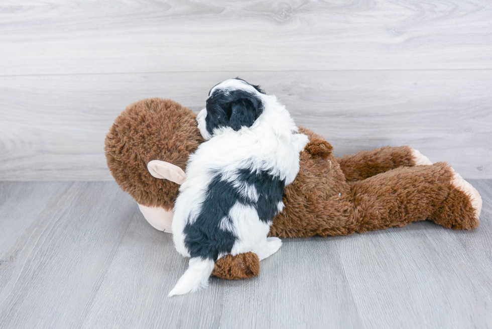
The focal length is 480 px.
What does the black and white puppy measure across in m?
0.14 m

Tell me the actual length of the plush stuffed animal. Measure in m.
0.59 m

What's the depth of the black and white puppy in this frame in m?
0.66 m

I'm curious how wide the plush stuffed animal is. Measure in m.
0.24 m

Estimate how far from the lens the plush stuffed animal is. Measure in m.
0.75 m

